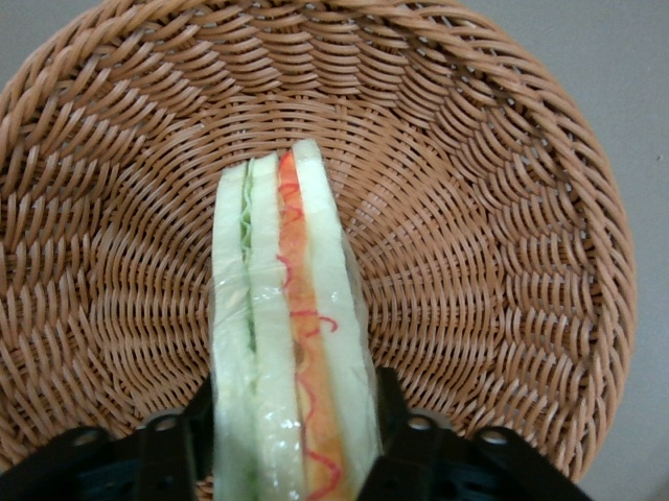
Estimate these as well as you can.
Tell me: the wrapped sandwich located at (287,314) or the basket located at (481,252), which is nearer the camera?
The wrapped sandwich is closer.
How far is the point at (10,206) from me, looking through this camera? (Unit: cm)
Looks like 17.3 cm.
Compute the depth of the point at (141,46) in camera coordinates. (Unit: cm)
Close to 16.0 cm.
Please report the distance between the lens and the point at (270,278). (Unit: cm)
The camera is 13.7 cm from the point at (270,278).
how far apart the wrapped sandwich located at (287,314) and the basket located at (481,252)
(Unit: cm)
Straight line: 11.9 cm.
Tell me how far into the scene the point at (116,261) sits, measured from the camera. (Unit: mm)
Around 208 mm.
